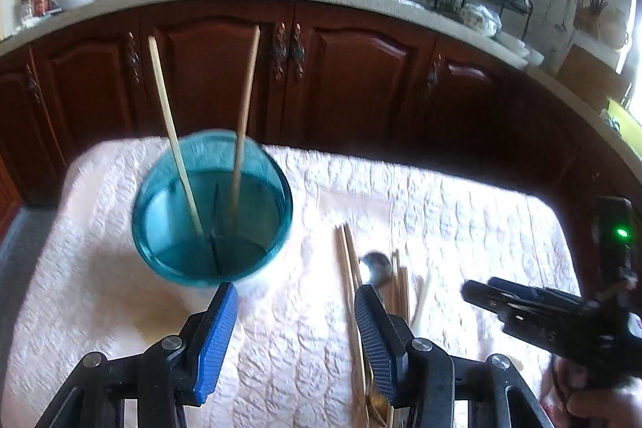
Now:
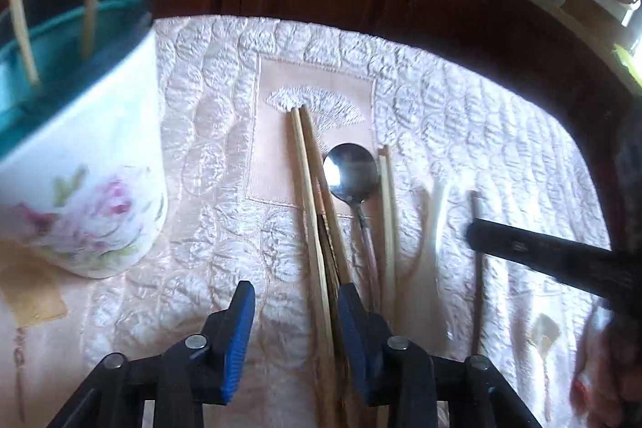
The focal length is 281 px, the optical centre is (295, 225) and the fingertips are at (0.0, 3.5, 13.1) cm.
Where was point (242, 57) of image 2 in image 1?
[307, 187]
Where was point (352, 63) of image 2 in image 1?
[378, 191]
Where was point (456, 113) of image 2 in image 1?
[448, 218]
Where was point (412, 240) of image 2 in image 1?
[410, 312]
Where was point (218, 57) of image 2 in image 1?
[291, 186]
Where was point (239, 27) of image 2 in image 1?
[304, 163]
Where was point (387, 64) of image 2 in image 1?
[401, 189]
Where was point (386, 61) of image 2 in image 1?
[401, 187]
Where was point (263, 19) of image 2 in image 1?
[319, 155]
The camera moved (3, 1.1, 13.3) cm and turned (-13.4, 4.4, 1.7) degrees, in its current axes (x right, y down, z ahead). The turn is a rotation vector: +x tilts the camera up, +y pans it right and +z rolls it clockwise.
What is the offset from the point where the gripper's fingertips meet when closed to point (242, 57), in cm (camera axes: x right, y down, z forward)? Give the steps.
In image 1: (307, 187)
Lens distortion: too large to triangulate
Estimated depth ≈ 20.1 cm
Right of the camera ≈ -4.4 cm
Down from the camera ≈ -14.0 cm
From the fingertips = (right, down, depth) - fingertips = (-4.4, -14.0, 20.1) - (0.0, 3.5, 13.1) = (-4.4, -17.5, 7.0) cm
Between the fingers? no
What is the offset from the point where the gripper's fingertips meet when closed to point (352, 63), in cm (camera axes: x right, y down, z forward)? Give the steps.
In image 1: (378, 191)
Lens distortion: too large to triangulate
Estimated depth ≈ 21.3 cm
Right of the camera ≈ 5.0 cm
Down from the camera ≈ -14.2 cm
From the fingertips = (right, down, depth) - fingertips = (5.0, -14.2, 21.3) - (0.0, 3.5, 13.1) = (5.0, -17.7, 8.2) cm
Between the fingers? no
